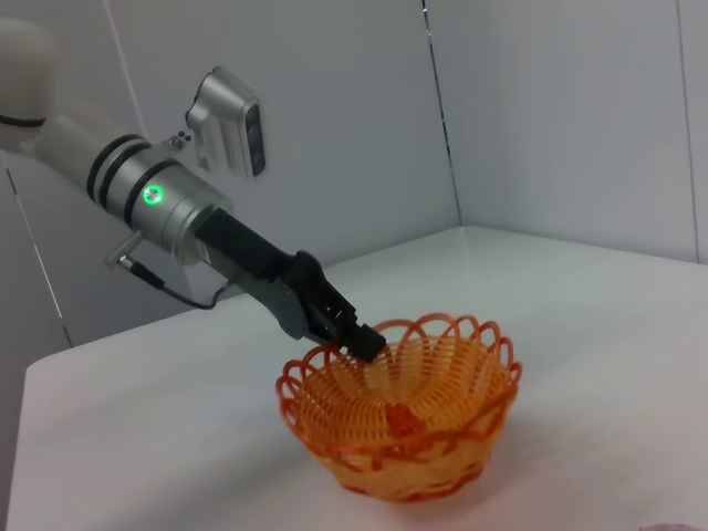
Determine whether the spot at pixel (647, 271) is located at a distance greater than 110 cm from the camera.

no

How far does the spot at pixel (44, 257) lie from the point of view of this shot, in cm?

112.4 cm

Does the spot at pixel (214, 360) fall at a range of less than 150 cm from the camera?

yes

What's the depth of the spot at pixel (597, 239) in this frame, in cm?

73.7 cm

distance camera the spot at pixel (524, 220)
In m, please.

0.849 m

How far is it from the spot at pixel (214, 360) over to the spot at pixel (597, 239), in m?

0.428 m

